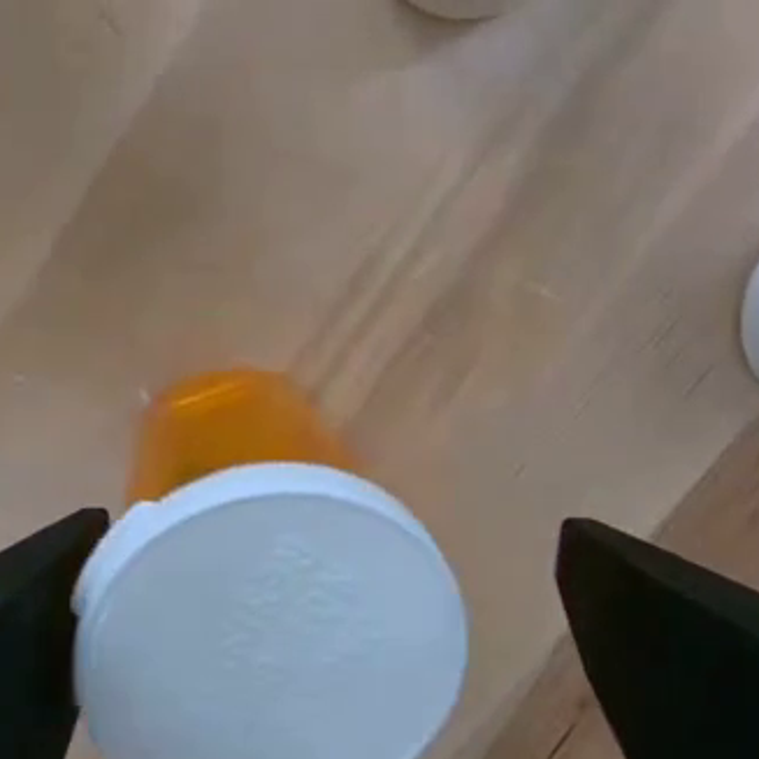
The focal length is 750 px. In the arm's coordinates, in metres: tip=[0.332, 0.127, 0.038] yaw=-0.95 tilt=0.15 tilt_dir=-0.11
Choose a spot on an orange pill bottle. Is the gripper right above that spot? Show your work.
Orange pill bottle: pixel (272, 627)
Where the gripper would land: (349, 555)
Gap right in the picture ~ -0.013 m
Gap up in the picture ~ 0.003 m
Picture right, in the arm's axes = (cos(yaw), sin(yaw)) = (cos(-0.95), sin(-0.95)) = (0.582, -0.813)
Picture up, in the arm's axes = (-sin(yaw), cos(yaw)) = (0.813, 0.582)
Move = gap right * picture right + gap up * picture up = -0.013 * (0.582, -0.813) + 0.003 * (0.813, 0.582) = (-0.005, 0.012) m
New position = tip + move = (0.332, 0.127) + (-0.005, 0.012) = (0.327, 0.139) m
Distance to move = sqrt((-0.005)**2 + 0.012**2) = 0.013 m
Lined up (within 0.02 m)? 0.013 < 0.02, so yes
